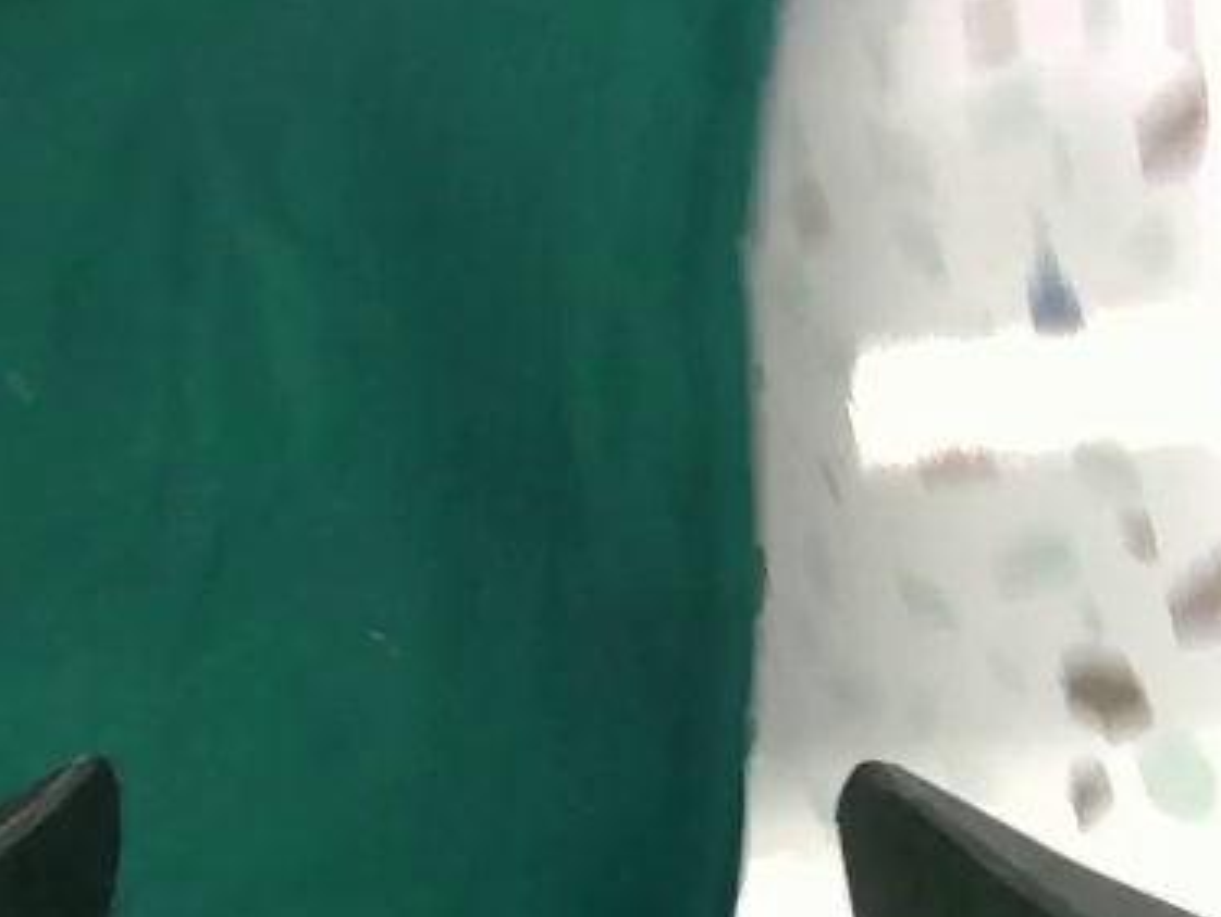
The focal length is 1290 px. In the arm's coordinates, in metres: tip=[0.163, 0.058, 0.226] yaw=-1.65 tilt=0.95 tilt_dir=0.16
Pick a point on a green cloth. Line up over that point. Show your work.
Green cloth: at (190, 373)
Where the gripper would land: (734, 732)
Offset right in the image ≈ -0.164 m
Offset up in the image ≈ 0.110 m
Image right, in the arm's axes = (cos(yaw), sin(yaw)) = (cos(-1.65), sin(-1.65)) = (-0.079, -0.997)
Image up, in the arm's axes = (-sin(yaw), cos(yaw)) = (0.997, -0.079)
Move = offset right · image right + offset up · image up = -0.164 · (-0.079, -0.997) + 0.110 · (0.997, -0.079) = (0.123, 0.155) m
New position = tip + move = (0.163, 0.058) + (0.123, 0.155) = (0.286, 0.213) m
Distance to move = √(0.123² + 0.155²) = 0.198 m
Lined up to begin with (within 0.02 m)? 0.198 ≥ 0.02, so no
